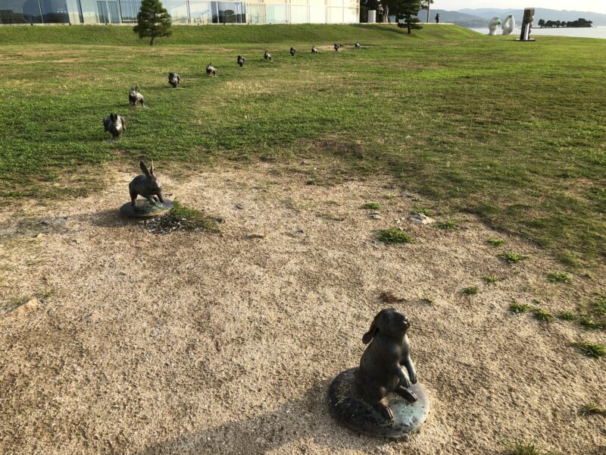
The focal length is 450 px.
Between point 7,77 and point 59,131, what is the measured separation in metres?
11.1

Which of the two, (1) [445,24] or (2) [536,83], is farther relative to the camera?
(1) [445,24]

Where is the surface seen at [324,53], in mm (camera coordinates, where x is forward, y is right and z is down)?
(32562, 1576, -12689)

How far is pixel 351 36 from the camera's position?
50.7m

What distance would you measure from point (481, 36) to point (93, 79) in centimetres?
5923

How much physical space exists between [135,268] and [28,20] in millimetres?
53774

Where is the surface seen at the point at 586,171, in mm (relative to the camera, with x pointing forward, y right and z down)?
(9016, 5733, -1125)

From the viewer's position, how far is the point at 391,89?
18641 mm

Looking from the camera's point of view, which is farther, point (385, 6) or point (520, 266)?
point (385, 6)

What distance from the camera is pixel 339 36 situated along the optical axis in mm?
50281

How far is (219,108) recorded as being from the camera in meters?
14.8

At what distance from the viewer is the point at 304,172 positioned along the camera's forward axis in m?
9.13

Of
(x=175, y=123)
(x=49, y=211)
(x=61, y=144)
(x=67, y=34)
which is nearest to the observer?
(x=49, y=211)

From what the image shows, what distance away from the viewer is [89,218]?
6.99 metres

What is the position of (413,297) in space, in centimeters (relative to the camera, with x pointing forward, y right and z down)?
(513, 128, 81)

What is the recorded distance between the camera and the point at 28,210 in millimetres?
7195

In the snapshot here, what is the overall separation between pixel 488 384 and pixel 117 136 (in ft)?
33.2

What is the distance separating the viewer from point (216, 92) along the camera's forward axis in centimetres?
1747

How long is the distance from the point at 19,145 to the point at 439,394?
10757mm

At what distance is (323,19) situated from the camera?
69625 mm

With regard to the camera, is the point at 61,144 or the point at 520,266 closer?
the point at 520,266

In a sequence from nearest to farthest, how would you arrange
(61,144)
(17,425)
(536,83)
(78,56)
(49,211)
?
(17,425), (49,211), (61,144), (536,83), (78,56)

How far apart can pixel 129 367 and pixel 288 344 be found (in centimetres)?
148
